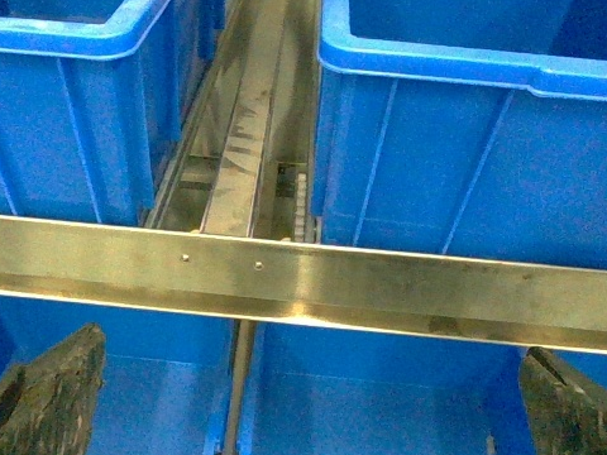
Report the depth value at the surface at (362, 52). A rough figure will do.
Around 0.26 metres
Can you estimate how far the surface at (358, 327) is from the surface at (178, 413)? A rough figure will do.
Around 0.56 metres
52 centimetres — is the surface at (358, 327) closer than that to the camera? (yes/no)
Yes
